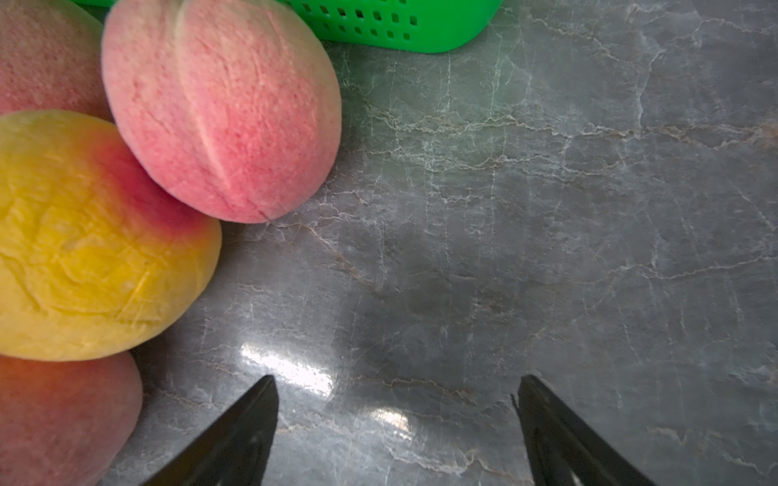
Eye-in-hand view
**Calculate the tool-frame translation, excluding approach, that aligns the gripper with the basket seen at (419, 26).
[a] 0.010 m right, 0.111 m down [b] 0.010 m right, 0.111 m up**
[b] 0.010 m right, 0.111 m up

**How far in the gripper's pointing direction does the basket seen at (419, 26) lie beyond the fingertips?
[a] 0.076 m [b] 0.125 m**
[a] 0.076 m

